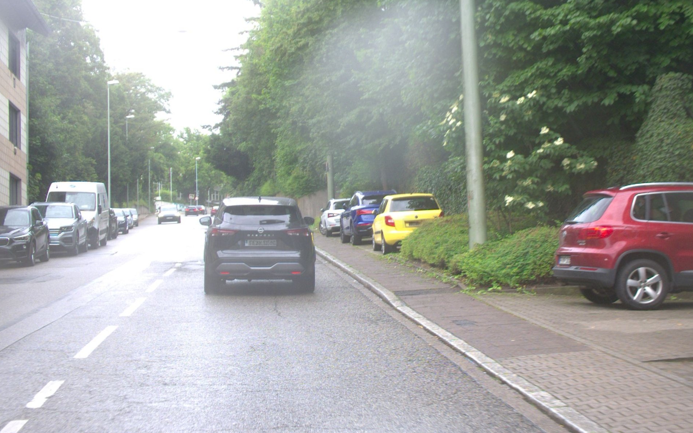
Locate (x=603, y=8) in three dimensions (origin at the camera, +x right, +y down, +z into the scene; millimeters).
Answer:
(4595, -3710, 22327)

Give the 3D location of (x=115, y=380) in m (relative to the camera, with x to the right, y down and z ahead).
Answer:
(-2.02, 1.42, 10.87)

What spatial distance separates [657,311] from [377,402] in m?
7.35

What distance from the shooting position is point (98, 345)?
13355 mm

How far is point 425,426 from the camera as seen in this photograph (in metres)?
8.80

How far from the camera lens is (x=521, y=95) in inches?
827

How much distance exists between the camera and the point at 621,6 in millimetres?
21357

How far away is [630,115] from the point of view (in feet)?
69.5

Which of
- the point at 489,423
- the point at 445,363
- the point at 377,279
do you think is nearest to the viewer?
the point at 489,423

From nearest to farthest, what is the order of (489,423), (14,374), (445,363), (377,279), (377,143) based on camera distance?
1. (489,423)
2. (14,374)
3. (445,363)
4. (377,279)
5. (377,143)

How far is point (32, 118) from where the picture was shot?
4907 cm

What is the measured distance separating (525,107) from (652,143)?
214cm

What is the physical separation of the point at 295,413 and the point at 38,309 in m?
10.1

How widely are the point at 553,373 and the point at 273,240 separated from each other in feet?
30.0

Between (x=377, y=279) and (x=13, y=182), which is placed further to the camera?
(x=13, y=182)

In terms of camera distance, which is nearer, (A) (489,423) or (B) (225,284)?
(A) (489,423)

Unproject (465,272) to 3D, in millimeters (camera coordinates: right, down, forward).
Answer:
(1989, 919, 20725)

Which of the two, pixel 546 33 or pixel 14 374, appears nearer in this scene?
pixel 14 374

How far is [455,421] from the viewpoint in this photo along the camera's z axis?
8.98m

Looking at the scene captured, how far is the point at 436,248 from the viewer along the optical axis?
23.9 metres

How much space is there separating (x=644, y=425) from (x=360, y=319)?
8405 millimetres

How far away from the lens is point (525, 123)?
21.1 m

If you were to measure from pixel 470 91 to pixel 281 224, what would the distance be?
4.45 m
